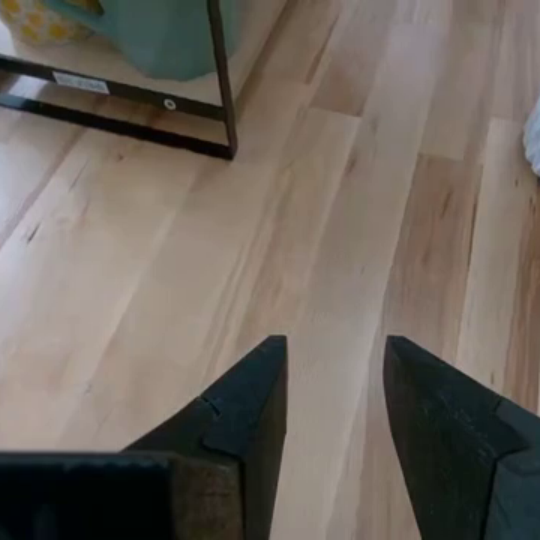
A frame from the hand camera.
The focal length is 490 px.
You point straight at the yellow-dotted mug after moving 168 mm left and 97 mm up.
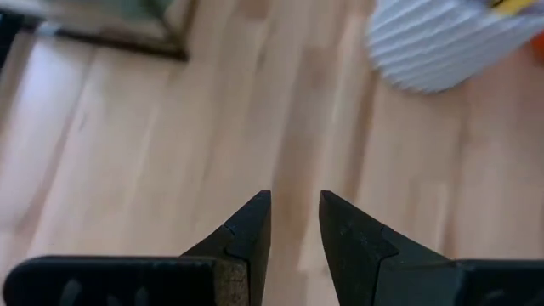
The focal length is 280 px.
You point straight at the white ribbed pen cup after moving 111 mm right and 68 mm up.
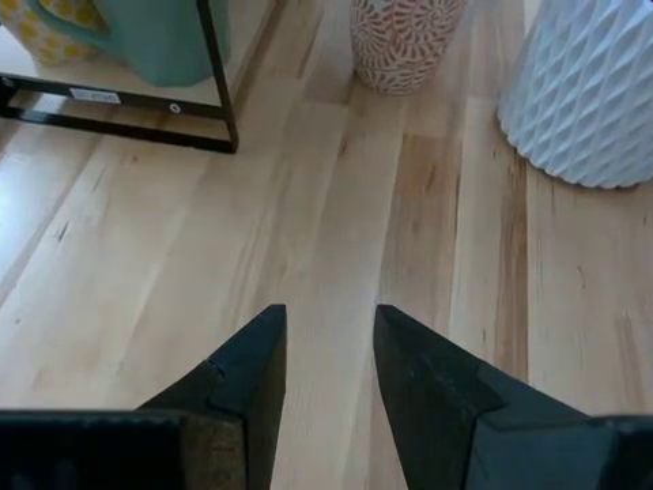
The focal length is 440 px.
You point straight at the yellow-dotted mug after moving 178 mm left and 83 mm up.
